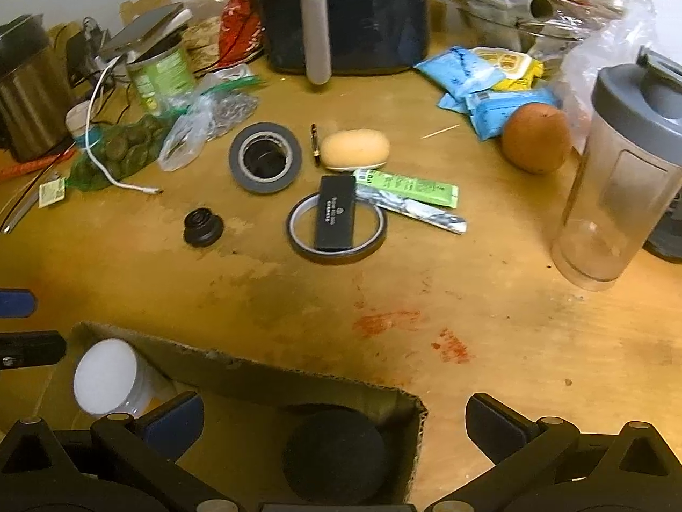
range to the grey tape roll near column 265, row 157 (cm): 38.5
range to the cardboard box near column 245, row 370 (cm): 22.6
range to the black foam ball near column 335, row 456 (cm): 20.8
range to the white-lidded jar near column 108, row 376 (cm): 22.4
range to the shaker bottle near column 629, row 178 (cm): 20.5
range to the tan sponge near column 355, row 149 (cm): 37.0
